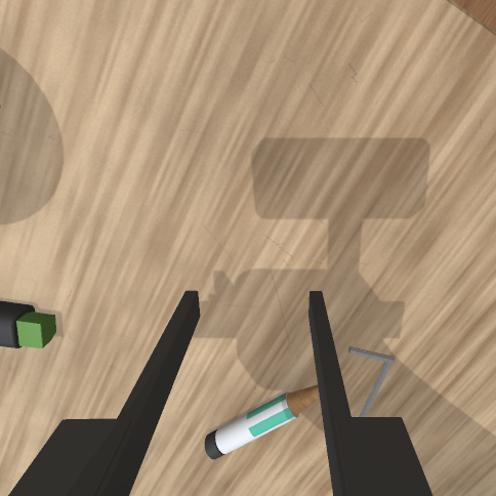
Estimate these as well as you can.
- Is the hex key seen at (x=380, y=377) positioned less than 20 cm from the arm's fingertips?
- yes
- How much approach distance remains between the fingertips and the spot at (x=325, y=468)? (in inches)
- 1.2 in
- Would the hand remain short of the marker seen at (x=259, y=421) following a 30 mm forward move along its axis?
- no
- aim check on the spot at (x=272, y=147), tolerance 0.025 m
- no
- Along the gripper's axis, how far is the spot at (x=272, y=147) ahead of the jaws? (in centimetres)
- 3.1 cm
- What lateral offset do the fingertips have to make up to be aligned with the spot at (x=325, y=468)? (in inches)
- right: 1.5 in
